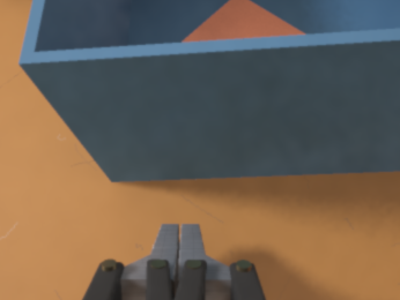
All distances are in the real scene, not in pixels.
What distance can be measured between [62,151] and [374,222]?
149 millimetres

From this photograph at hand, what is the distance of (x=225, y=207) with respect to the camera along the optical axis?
171mm

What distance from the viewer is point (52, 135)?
0.192m

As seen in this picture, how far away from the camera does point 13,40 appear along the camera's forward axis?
0.222 metres

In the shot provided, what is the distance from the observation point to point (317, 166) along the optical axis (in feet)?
0.546

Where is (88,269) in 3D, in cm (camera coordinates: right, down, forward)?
(-4.9, 5.2, 16.2)

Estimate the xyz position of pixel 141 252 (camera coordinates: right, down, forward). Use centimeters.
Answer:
(-2.6, 4.5, 16.4)

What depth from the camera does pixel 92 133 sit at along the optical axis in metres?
0.134

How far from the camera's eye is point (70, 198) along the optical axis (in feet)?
0.580

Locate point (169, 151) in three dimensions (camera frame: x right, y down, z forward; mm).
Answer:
(-12, 1, 149)

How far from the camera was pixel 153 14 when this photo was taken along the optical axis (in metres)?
0.220

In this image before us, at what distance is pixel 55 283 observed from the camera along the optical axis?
0.527 ft

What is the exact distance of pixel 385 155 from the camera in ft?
0.513
